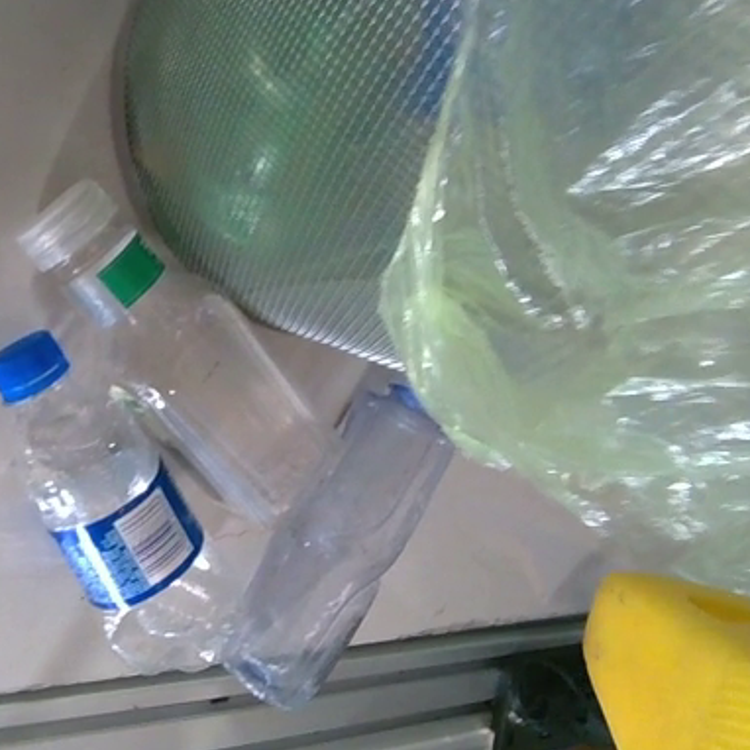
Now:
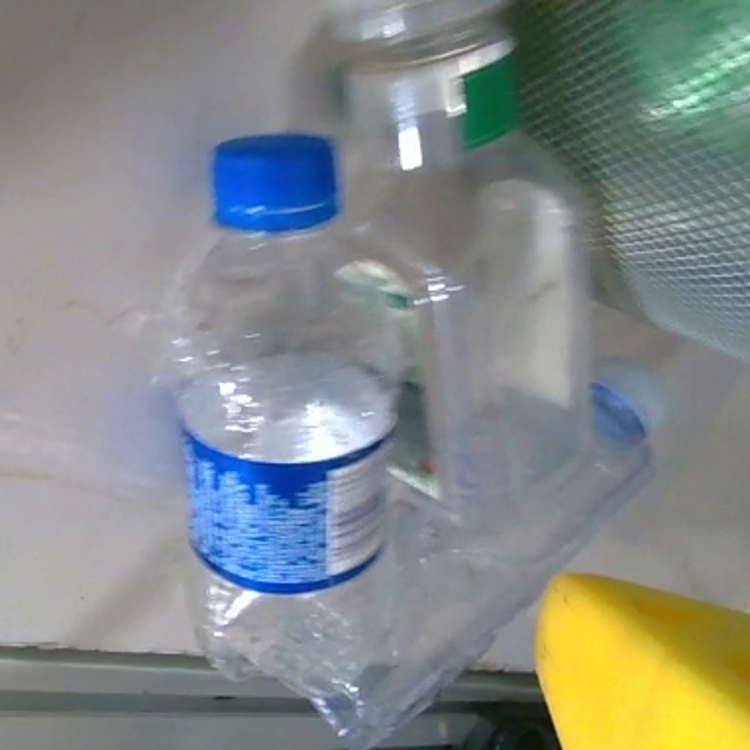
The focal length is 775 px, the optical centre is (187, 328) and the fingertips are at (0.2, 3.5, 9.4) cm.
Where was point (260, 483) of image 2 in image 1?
[79, 542]
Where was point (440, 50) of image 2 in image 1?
[86, 260]
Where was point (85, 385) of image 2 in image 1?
out of view
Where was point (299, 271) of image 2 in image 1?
[94, 401]
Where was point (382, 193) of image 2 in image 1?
[107, 343]
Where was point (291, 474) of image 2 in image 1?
[93, 530]
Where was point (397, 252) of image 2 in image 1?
[120, 377]
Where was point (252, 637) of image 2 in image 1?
[137, 642]
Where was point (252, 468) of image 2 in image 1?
[71, 534]
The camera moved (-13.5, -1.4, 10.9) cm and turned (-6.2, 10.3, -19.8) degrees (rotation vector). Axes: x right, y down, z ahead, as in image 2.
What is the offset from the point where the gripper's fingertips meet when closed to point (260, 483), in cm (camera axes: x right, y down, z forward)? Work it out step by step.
Same point in image 1: (79, 542)
Lens distortion: small
Corrected for the turn = (79, 542) rotated by (6.2, -10.3, 19.8) degrees = (-117, 389)
Shift in x = -117 - 260 = -377 px
Pixels from centre = -117 - 187 = -304 px
Depth = (focal length * move right - pixels from centre * move ahead) / shift = (775 * (-13.5) - (-304) * 10.9) / (-377) = (-10462.5 - (-3313.6)) / (-377) = -7148.9 / (-377) = 19.0 cm
Right of the camera = (x - centre x) * depth / focal length = (260 - 187) * 19.0 / 775 = 1.8 cm
Down from the camera = (y - centre y) * depth / focal length = (483 - 328) * 19.0 / 775 = 3.8 cm
From the fingertips = (right, down, depth) - fingertips = (1.8, 3.8, 19.0) - (0.2, 3.5, 9.4) = (1.6, 0.3, 9.6) cm
Between the fingers? no
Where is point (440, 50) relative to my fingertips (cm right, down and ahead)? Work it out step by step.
Same point in image 1: (86, 260)
Lens distortion: small
Corrected for the turn = (86, 260) rotated by (6.2, -10.3, 19.8) degrees = (-15, 115)
Shift in x = -15 - 440 = -455 px
Pixels from centre = -15 - 187 = -202 px
Depth = (focal length * move right - pixels from centre * move ahead) / shift = (775 * (-13.5) - (-202) * 10.9) / (-455) = (-10462.5 - (-2201.8)) / (-455) = -8260.7 / (-455) = 18.2 cm
Right of the camera = (x - centre x) * depth / focal length = (440 - 187) * 18.2 / 775 = 5.9 cm
Down from the camera = (y - centre y) * depth / focal length = (50 - 328) * 18.2 / 775 = -6.5 cm
From the fingertips = (right, down, depth) - fingertips = (5.9, -6.5, 18.2) - (0.2, 3.5, 9.4) = (5.7, -10.0, 8.8) cm
Between the fingers? no
